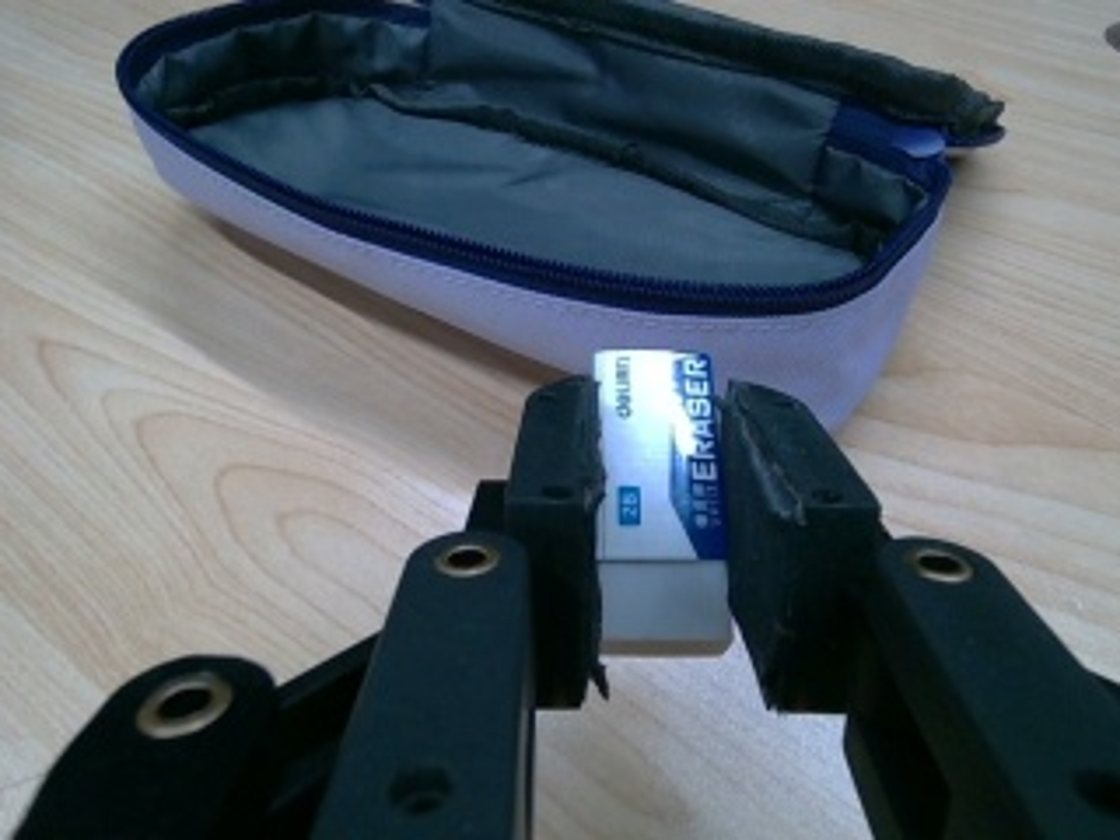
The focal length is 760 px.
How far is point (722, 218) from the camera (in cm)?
22.8
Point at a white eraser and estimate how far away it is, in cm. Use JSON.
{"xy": [663, 512], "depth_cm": 9.4}
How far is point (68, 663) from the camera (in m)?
0.148
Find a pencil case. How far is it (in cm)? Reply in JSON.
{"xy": [617, 173], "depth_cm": 24.4}
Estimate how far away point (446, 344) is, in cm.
20.4
